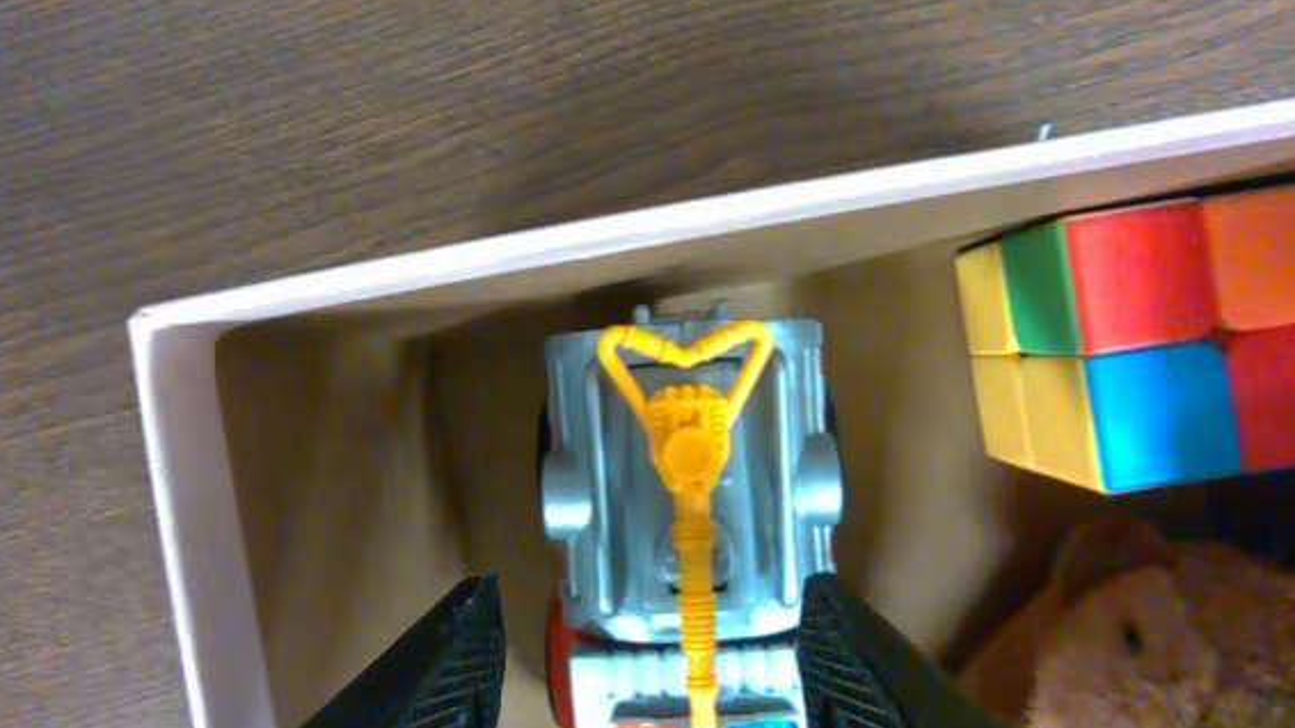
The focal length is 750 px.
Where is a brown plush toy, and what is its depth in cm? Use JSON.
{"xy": [1186, 655], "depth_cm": 10.1}
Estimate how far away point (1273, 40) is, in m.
0.18
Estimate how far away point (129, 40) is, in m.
0.19
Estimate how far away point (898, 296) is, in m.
0.18
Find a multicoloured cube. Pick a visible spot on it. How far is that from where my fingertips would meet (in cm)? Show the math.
Where the fingertips would meet: at (648, 614), depth ≈ 9.5 cm
Multicoloured cube: at (1170, 353), depth ≈ 12.7 cm
Forward = object depth − fingertip depth = 12.7 − 9.5 = 3.2 cm
Right of the fingertips ≈ 9.0 cm
Down from the fingertips ≈ -3.3 cm
Total distance = √(forward² + right² + down²) = √(3.2² + 9.0² + (-3.3)²) = 10.1 cm
